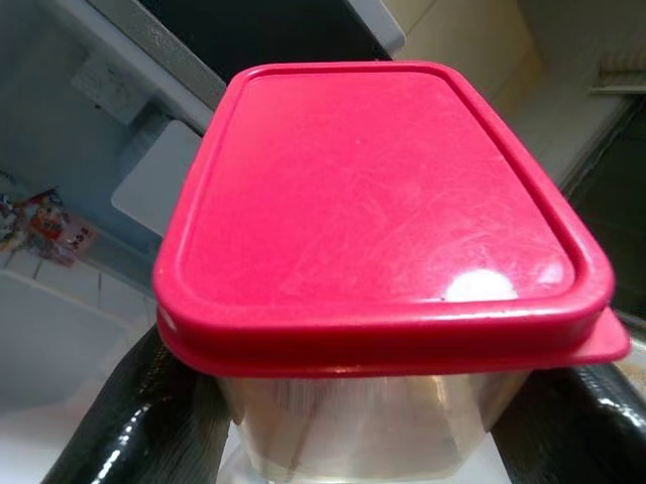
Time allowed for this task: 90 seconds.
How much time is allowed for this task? 90 seconds
For this image, is the pink lid at (384, 212) less than 30 mm away from the camera? (yes/no) no
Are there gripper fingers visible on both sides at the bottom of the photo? Yes, dark, shiny gripper fingers are visible at the lower left and lower right.
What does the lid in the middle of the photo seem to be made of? Smooth plastic
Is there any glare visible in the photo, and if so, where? Yes, a bright patch of reflected light shows on the lid near its front right corner.
